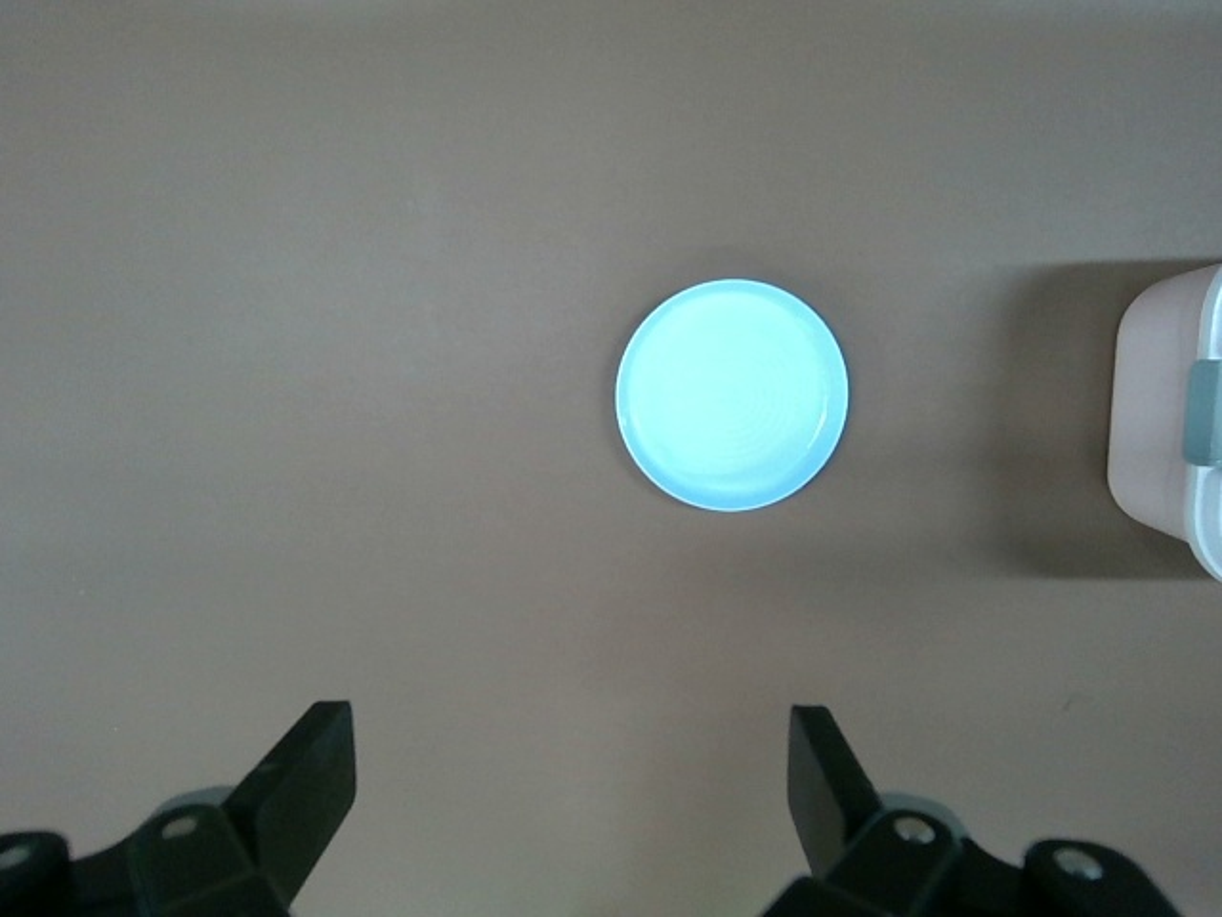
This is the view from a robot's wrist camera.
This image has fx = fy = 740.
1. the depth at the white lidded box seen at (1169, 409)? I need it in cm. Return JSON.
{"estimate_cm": 50.2}
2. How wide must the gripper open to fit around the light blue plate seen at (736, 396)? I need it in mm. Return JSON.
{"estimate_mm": 188}
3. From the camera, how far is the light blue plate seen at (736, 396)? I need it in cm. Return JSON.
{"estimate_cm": 60.8}
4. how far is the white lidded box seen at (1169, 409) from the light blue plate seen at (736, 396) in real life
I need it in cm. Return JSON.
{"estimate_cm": 30.1}
